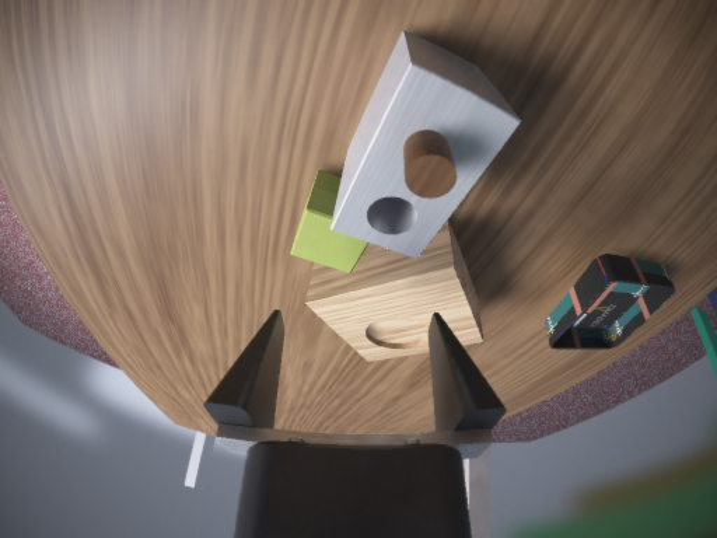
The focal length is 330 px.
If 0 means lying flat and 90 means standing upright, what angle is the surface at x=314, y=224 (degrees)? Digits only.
0

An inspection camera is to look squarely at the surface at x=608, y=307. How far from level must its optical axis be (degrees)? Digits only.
90

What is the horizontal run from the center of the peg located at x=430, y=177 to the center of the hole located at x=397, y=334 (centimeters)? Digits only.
14

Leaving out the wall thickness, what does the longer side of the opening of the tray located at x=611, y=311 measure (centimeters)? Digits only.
9

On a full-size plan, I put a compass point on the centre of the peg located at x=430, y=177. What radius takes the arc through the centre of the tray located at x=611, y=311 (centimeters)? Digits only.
22

